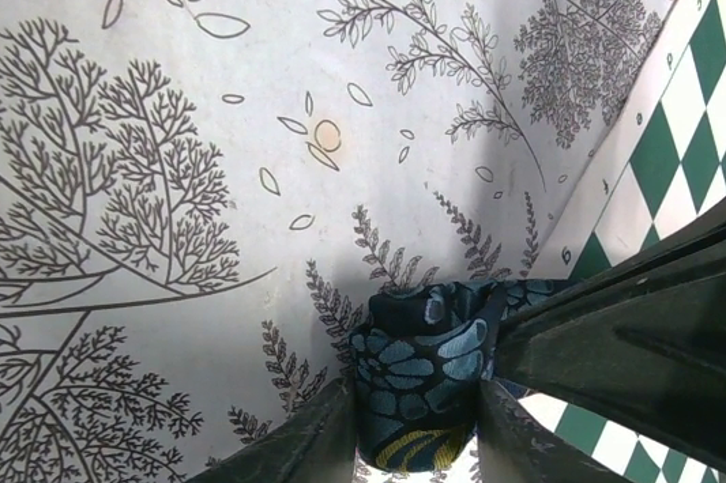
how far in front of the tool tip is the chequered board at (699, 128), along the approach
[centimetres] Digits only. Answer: 17.4
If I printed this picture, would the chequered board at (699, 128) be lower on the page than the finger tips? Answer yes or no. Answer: No.
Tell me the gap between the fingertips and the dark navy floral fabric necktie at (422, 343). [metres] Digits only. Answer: 0.020
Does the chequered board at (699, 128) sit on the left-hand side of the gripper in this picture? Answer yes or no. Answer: No.
